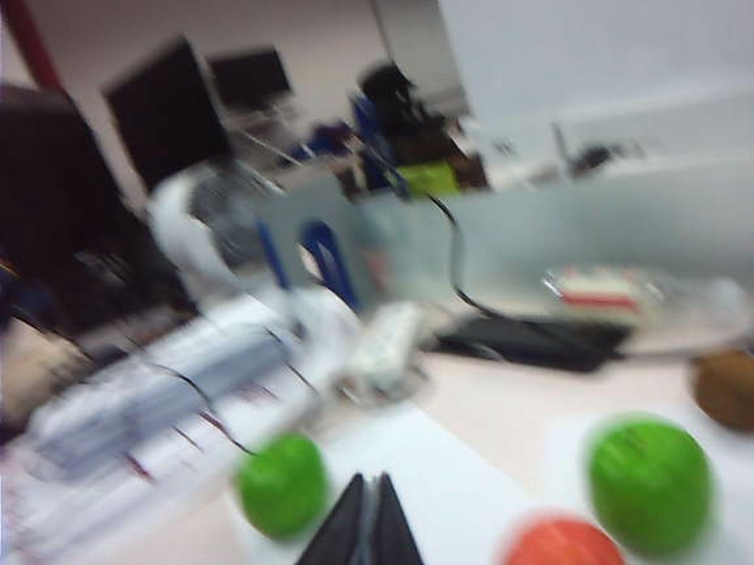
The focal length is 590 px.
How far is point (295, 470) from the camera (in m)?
0.497
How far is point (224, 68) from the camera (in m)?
3.604
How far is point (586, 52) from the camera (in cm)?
80.4
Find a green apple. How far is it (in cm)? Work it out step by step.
Pixel: (284, 484)
Edge pixels: (260, 450), (310, 525)
Span in the image = √((310 - 260)² + (525 - 450)²) = 90 px
Actual span ≈ 7.6 cm
Distance from the camera = focal length · actual span / span in the image = 590 · 7.6 / 90 = 49.8 cm
